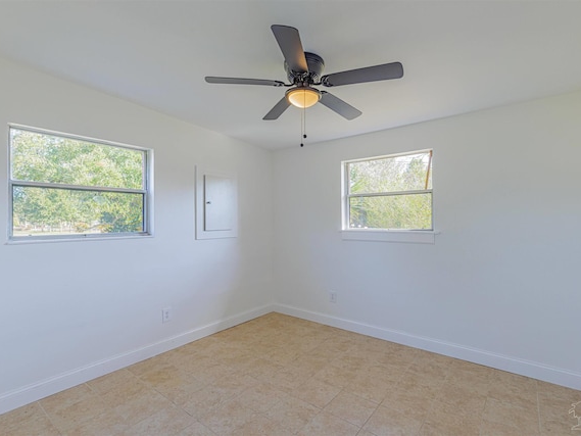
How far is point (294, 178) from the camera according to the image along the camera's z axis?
154 inches

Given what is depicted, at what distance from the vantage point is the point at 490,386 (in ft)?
7.16

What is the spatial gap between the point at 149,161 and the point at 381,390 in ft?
9.38

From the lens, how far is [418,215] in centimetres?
294

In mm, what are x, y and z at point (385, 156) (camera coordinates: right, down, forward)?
(1059, -681, 3157)

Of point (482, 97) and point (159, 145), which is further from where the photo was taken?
point (159, 145)

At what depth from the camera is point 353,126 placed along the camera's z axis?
119 inches

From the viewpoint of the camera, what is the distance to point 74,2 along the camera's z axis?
1.46 m

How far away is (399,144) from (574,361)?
2.32 meters

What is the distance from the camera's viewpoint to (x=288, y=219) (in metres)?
3.97

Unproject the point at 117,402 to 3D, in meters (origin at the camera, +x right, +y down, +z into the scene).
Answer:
(-1.22, 1.31, 2.08)

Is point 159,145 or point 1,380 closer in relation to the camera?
point 1,380

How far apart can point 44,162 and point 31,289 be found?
0.93m

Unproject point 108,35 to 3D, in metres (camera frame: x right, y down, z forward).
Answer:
(-1.04, -1.05, 1.68)

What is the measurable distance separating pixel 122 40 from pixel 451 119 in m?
2.72

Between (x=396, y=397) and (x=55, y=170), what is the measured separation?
310cm

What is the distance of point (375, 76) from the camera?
160 centimetres

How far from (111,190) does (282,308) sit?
2533 mm

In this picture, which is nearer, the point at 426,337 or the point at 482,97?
the point at 482,97

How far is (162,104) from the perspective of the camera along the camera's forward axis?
2635 mm

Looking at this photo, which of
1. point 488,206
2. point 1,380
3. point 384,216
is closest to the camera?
point 1,380

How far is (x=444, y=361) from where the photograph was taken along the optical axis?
259 cm

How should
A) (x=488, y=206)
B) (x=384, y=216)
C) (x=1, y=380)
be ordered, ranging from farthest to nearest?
(x=384, y=216), (x=488, y=206), (x=1, y=380)
